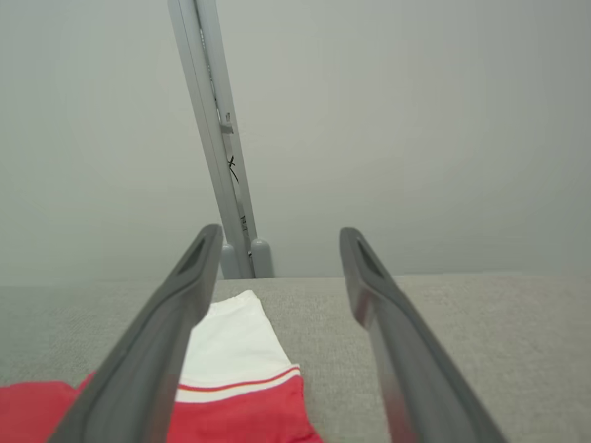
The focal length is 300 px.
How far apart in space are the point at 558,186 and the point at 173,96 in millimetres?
668

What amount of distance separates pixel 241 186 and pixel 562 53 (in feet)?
1.780

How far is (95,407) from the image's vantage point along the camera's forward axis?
0.166 feet

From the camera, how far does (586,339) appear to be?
23.2 cm

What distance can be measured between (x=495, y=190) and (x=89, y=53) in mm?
729

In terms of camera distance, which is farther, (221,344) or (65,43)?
(65,43)

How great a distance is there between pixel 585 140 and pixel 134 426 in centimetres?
66.0

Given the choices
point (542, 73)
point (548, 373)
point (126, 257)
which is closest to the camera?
point (548, 373)

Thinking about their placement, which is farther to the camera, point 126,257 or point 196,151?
point 126,257

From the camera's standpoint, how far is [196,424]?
18.9 centimetres

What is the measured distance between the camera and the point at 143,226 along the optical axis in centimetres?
62.7

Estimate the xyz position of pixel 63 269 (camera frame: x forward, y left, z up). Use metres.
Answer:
(0.706, 0.568, -0.118)

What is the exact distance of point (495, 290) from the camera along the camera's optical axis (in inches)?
11.73

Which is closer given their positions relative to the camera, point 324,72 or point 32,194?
point 324,72

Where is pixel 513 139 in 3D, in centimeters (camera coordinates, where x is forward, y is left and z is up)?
(48.7, -34.8, 13.1)

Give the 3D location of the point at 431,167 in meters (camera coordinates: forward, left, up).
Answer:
(0.527, -0.232, 0.093)

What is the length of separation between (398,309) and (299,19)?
0.493m

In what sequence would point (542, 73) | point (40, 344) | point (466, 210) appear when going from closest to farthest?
1. point (40, 344)
2. point (542, 73)
3. point (466, 210)

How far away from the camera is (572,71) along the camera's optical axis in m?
0.432

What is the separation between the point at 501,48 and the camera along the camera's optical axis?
434 millimetres

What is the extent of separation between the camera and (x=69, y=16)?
454 millimetres

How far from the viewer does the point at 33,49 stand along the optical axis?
0.480 m

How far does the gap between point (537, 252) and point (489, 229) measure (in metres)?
0.107
